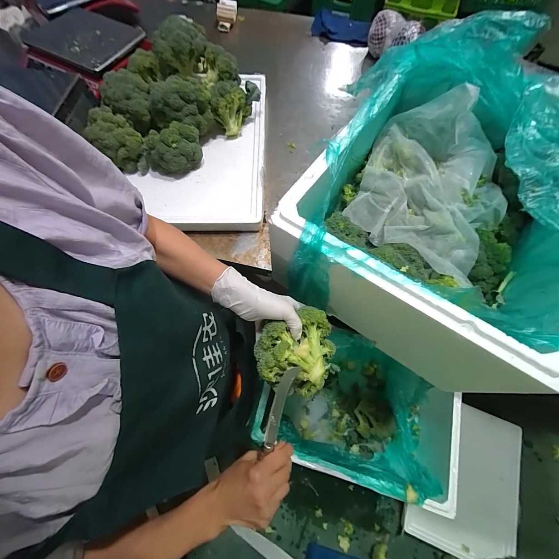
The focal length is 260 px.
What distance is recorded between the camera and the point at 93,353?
0.213 metres

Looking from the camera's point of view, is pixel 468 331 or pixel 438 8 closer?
pixel 468 331

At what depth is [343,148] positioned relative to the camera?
1.356 ft

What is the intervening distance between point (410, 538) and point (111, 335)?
138.7cm

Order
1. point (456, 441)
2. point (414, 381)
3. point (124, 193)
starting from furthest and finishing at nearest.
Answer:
point (456, 441)
point (414, 381)
point (124, 193)

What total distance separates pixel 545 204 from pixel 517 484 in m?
1.201

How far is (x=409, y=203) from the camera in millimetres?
512

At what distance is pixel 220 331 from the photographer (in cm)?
38.9

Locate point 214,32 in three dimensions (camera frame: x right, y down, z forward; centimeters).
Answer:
(-24.0, -90.9, 94.4)

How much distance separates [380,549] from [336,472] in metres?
0.559

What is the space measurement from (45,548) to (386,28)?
1.302 metres

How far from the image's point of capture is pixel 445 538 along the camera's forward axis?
0.962 metres

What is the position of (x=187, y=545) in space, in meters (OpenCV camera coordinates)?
(-0.108, 0.313, 0.301)

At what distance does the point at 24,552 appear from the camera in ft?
0.625

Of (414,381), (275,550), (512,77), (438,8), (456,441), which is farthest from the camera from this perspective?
(438,8)

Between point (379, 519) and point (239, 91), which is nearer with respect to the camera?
point (239, 91)

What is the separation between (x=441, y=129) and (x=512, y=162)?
0.158 m

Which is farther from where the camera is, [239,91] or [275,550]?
[275,550]

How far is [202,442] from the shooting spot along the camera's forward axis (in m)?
0.358

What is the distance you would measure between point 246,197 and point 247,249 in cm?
12.8

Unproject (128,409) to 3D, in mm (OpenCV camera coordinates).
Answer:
(-136, 118, 231)

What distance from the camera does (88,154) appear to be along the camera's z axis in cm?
25.1

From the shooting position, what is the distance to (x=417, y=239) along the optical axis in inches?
18.72
